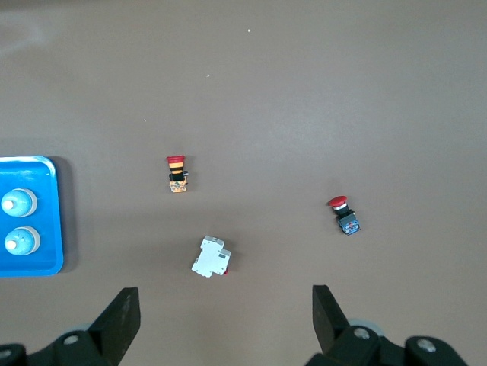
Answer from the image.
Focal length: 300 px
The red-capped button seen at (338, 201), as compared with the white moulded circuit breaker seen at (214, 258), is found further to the right in the image.
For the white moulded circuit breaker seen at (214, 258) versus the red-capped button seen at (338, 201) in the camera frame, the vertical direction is down.
